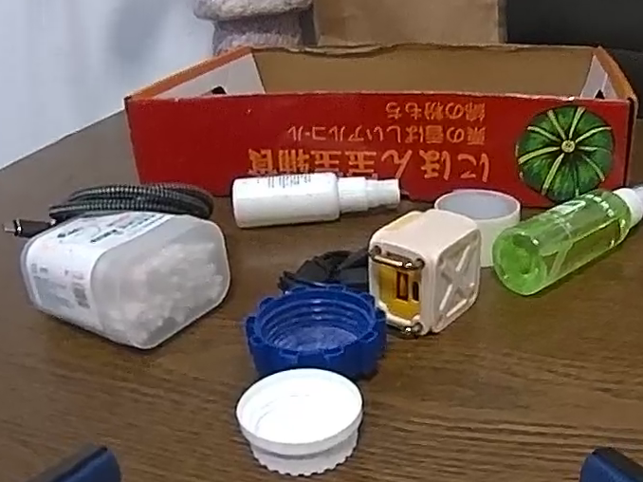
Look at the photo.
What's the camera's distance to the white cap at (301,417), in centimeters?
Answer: 22.5 cm
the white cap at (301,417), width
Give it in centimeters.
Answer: 4.0 cm
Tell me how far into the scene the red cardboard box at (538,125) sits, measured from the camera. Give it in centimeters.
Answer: 39.1 cm
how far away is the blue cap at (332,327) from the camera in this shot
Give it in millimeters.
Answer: 276 mm
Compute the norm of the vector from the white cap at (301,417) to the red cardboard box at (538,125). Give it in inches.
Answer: 9.7 in
